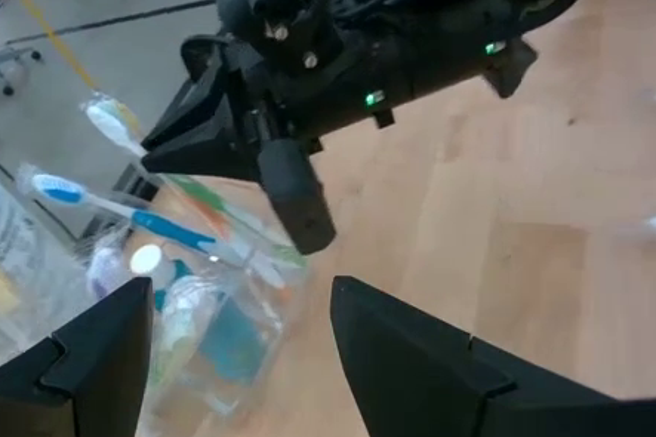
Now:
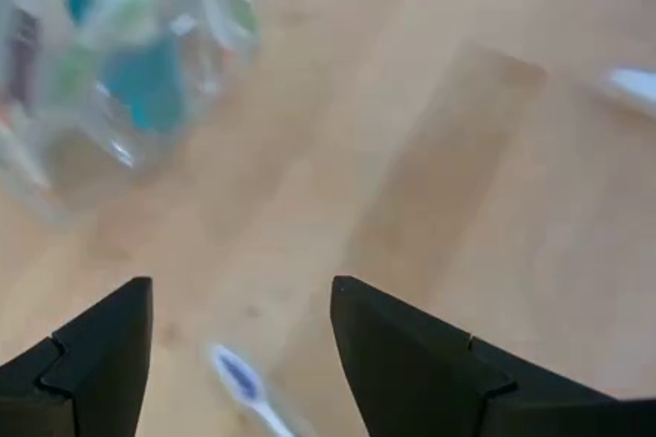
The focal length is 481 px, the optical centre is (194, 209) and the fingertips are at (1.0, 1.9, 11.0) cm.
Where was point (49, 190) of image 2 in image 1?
out of view
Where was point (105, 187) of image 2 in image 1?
out of view
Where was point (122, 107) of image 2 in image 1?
[208, 368]
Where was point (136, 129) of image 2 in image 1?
[228, 382]
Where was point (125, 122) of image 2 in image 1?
[214, 377]
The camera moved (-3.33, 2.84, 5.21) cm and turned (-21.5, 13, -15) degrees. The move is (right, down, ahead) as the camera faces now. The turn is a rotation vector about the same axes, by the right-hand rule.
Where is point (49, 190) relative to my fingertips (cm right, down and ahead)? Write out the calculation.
Same point in image 1: out of view, so can't triangulate
Estimated depth ~ 28.4 cm
Right of the camera = (x - centre x) * depth / focal length = (49 - 194) * 28.4 / 481 = -8.6 cm
Down from the camera = (y - centre y) * depth / focal length = (190 - 209) * 28.4 / 481 = -1.1 cm
From the fingertips = (right, down, depth) - fingertips = (-8.6, -1.1, 28.4) - (1.0, 1.9, 11.0) = (-9.6, -3.0, 17.4) cm
Between the fingers? no
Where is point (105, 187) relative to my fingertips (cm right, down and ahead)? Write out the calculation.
Same point in image 1: out of view, so can't triangulate
Estimated depth ~ 28.1 cm
Right of the camera = (x - centre x) * depth / focal length = (105 - 194) * 28.1 / 481 = -5.2 cm
Down from the camera = (y - centre y) * depth / focal length = (187 - 209) * 28.1 / 481 = -1.3 cm
From the fingertips = (right, down, depth) - fingertips = (-5.2, -1.3, 28.1) - (1.0, 1.9, 11.0) = (-6.2, -3.2, 17.1) cm
Between the fingers? no
